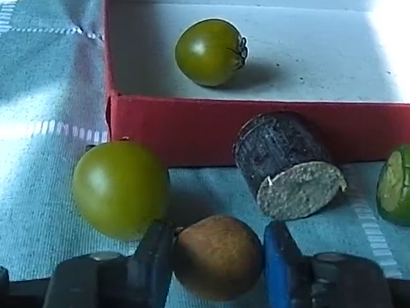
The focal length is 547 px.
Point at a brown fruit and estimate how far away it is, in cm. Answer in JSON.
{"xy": [217, 256], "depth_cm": 13.8}
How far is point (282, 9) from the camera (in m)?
0.392
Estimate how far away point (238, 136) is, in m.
0.213
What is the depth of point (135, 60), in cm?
29.6
